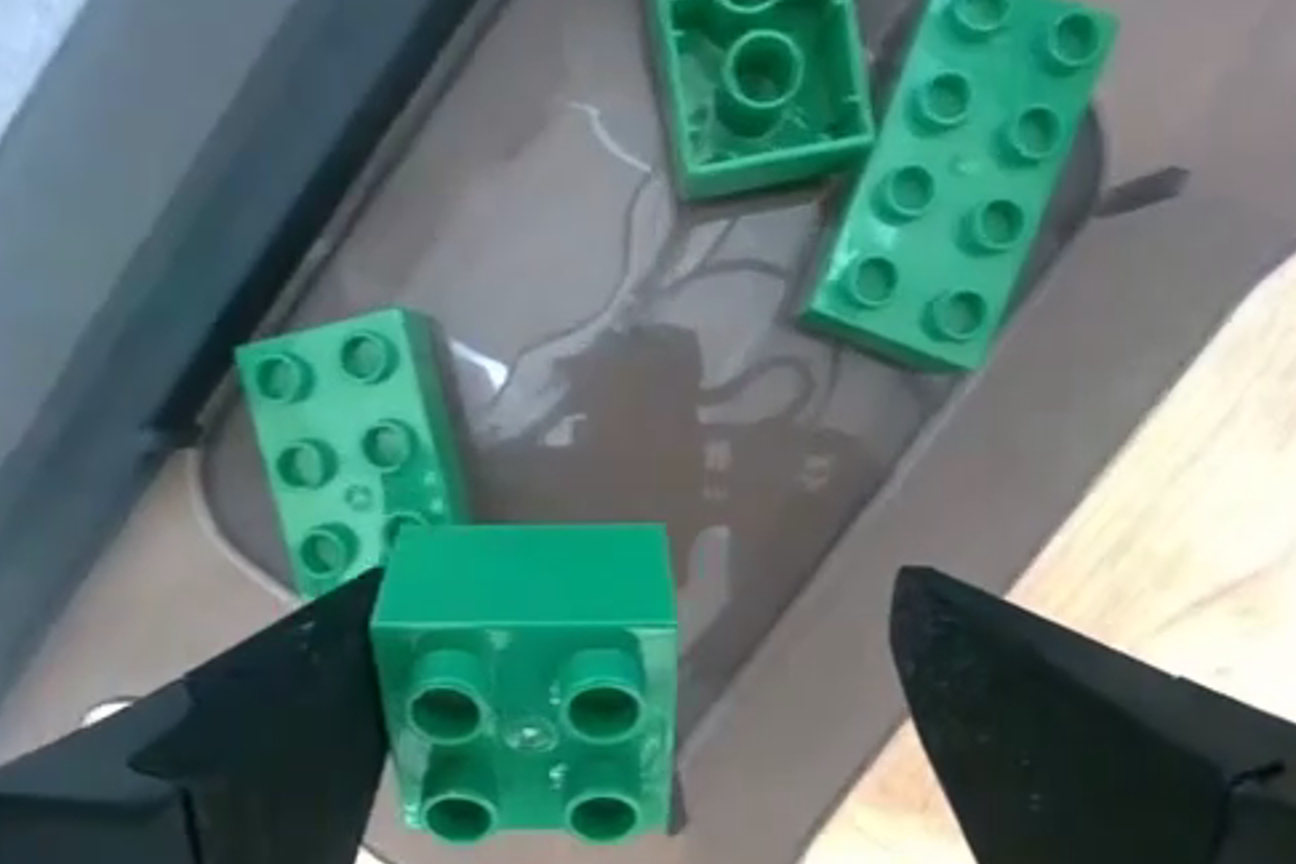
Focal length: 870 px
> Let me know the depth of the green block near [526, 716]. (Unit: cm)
9.2 cm.
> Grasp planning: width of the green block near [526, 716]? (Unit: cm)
3.1 cm.
